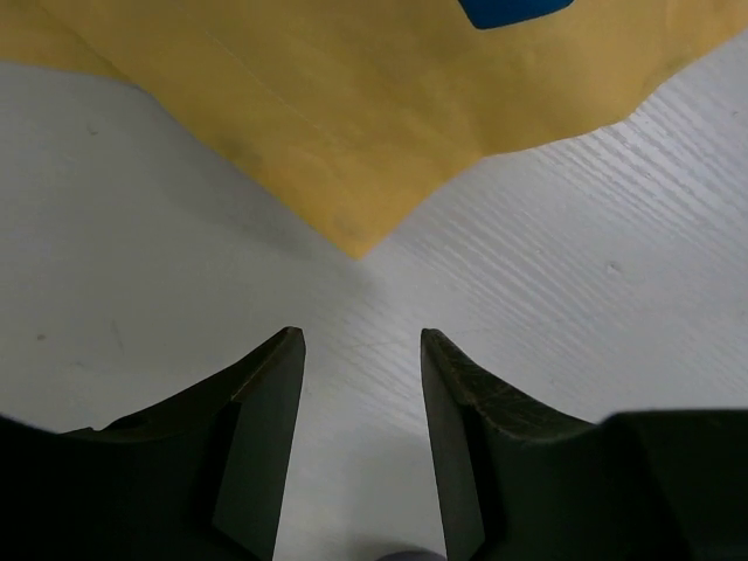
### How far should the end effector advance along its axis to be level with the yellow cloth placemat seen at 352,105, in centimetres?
5.2

